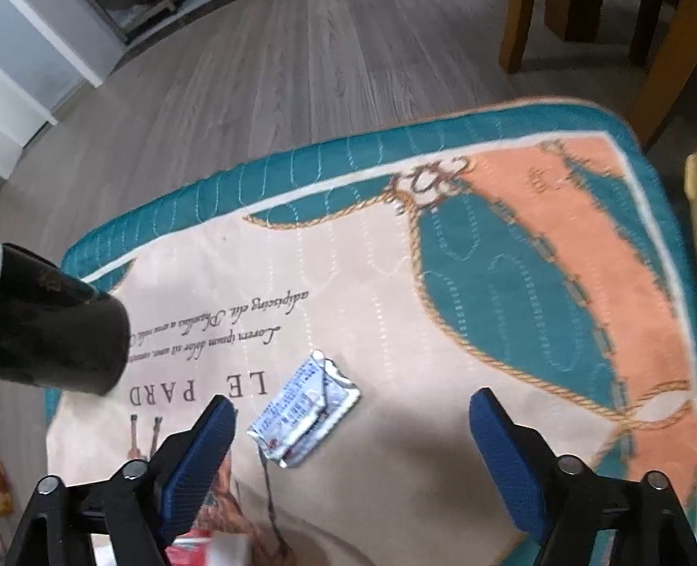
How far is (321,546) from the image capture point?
5.29 inches

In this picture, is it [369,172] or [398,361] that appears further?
[369,172]

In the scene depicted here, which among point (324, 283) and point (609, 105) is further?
point (609, 105)

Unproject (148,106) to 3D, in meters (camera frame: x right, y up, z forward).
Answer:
(-0.588, 0.531, 0.795)

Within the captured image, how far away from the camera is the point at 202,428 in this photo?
8.8 centimetres

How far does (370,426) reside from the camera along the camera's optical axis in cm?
15.1

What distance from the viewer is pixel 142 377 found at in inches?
7.64

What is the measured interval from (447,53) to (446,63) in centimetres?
4.2

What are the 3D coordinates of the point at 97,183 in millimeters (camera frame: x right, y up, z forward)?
(-686, 284, 730)

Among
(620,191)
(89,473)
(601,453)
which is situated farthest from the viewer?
(89,473)

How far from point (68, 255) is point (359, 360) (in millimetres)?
308

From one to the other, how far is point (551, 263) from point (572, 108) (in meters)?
0.127

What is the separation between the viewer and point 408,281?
0.170 metres

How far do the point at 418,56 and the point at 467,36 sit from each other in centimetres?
13.6

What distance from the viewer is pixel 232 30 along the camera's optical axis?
0.843m

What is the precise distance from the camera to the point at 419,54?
1.854ft

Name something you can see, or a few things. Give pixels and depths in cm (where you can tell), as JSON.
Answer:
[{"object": "wooden chair", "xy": [685, 36]}, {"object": "cloth", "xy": [398, 296], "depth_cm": 16.9}]

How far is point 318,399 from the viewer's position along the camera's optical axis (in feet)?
0.493
